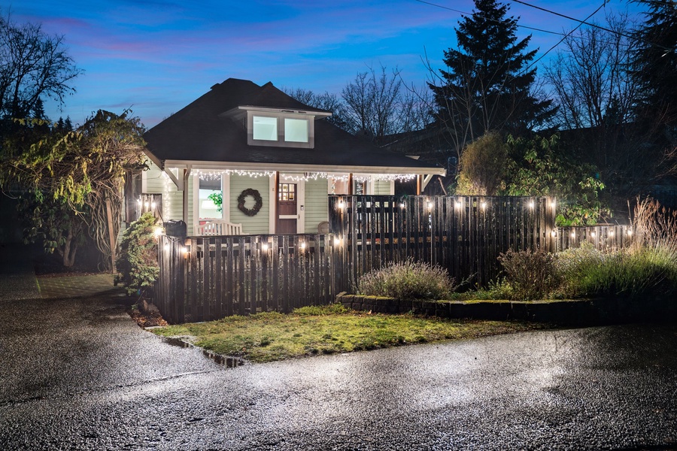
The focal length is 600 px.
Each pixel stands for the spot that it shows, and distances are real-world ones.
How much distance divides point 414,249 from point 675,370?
18.4 feet

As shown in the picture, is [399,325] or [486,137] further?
[486,137]

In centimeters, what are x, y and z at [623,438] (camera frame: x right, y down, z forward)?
(206, 154, 434)

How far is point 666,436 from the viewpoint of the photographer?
4.38 m

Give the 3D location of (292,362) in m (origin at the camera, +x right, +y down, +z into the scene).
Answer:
(-0.49, 1.46, 6.41)

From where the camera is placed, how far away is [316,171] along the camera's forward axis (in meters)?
18.4

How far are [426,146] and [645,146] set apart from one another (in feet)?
41.1

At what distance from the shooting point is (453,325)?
328 inches

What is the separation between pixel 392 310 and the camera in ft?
30.6

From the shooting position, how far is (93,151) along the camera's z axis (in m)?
13.3

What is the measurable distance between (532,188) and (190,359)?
1215 centimetres

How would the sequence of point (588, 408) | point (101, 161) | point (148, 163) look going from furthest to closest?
point (148, 163) > point (101, 161) > point (588, 408)

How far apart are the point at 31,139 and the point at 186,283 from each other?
7073 millimetres

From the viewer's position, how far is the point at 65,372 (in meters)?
6.12

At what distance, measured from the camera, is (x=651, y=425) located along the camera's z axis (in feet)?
15.1

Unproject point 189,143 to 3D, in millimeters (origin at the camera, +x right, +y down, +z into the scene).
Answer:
(-4367, -2399, 17672)

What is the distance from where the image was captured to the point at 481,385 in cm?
558

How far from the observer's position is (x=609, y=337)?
25.5ft

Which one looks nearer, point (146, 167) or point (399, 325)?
point (399, 325)

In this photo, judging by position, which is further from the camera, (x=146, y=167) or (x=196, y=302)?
(x=146, y=167)

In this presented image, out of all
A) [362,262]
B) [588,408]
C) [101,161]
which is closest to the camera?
[588,408]

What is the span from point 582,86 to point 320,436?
2482 cm

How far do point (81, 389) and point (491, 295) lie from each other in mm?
6599
